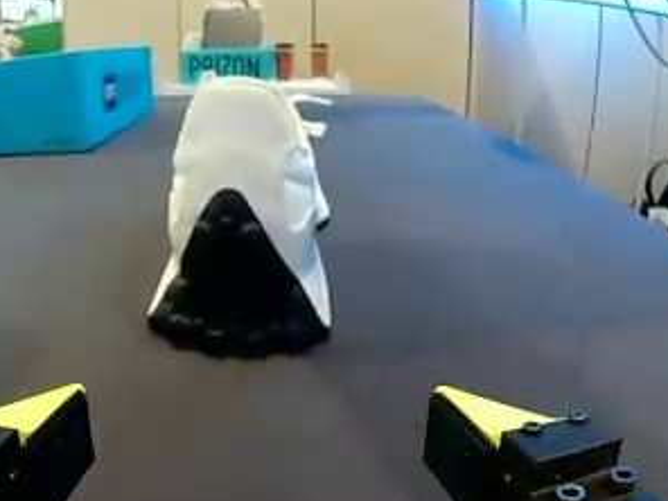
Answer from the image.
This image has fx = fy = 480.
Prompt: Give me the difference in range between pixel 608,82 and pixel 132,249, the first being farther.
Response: 191.3 centimeters.

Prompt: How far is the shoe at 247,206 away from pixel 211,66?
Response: 187.3 centimeters.

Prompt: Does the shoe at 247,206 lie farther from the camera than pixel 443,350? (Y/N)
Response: N.

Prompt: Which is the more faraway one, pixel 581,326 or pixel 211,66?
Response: Pixel 211,66.

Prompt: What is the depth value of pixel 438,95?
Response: 231.5 centimeters.

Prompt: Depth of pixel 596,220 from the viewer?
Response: 41.5 centimeters.

